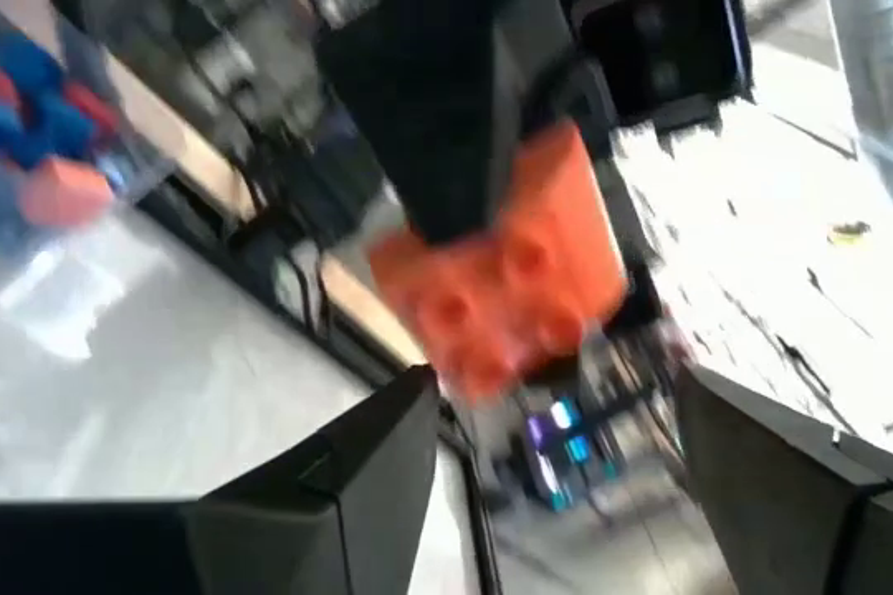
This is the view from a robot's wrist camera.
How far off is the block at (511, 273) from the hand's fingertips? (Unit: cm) 3.0
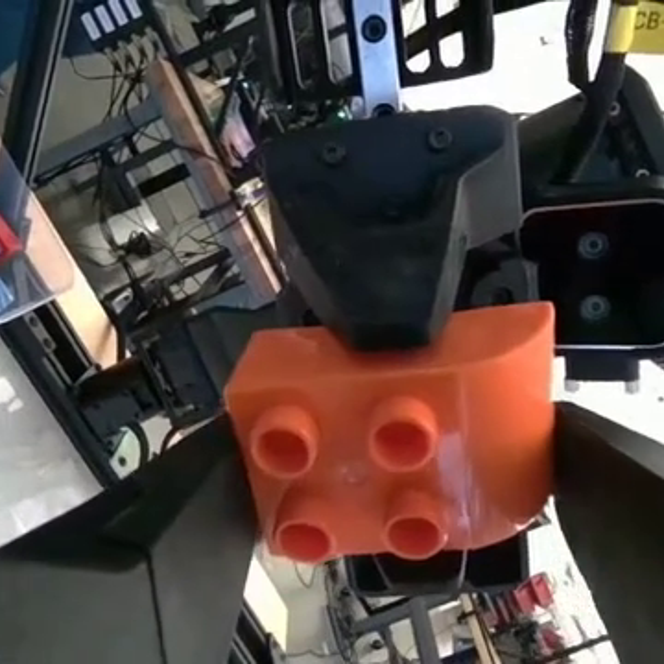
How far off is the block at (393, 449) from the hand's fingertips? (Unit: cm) 2.2
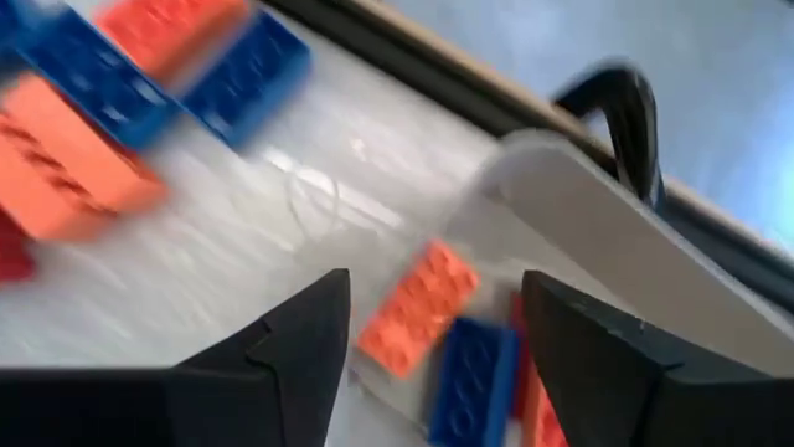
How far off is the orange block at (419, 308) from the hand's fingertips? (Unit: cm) 8.3
